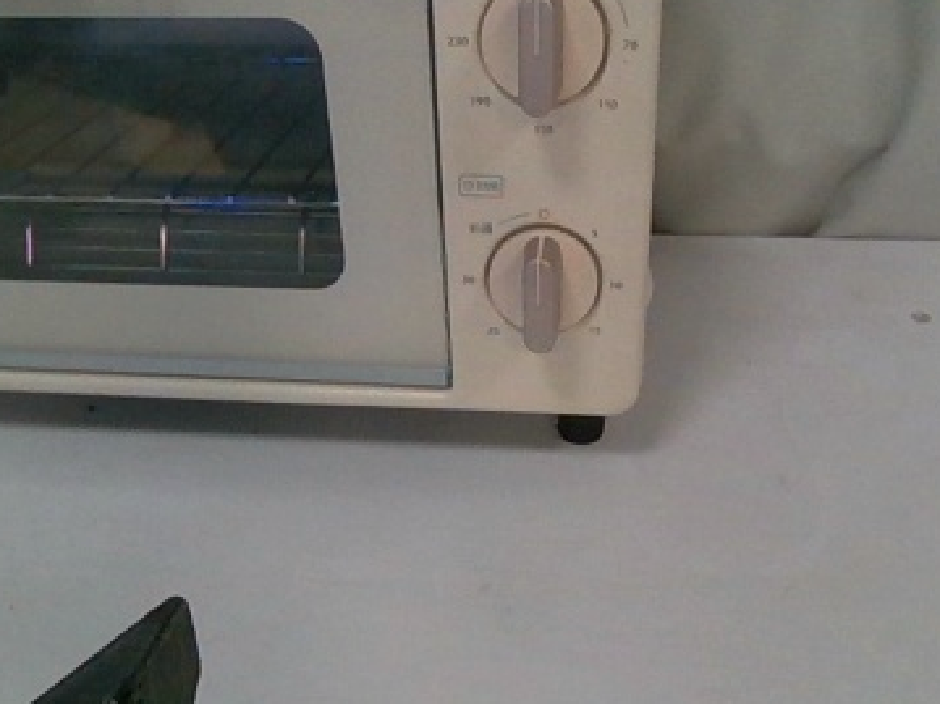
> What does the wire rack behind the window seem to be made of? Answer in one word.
Metal
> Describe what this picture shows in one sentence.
The lower right part of a cream-coloured toaster oven with control dials stands on a pale surface, with a dark gripper tip at the bottom left.
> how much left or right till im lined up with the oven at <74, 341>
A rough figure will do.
left: 16 cm
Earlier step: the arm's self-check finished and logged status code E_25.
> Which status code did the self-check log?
Status code E_25
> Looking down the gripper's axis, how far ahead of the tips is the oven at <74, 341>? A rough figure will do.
25 cm
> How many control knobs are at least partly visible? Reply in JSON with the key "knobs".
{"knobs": 2}
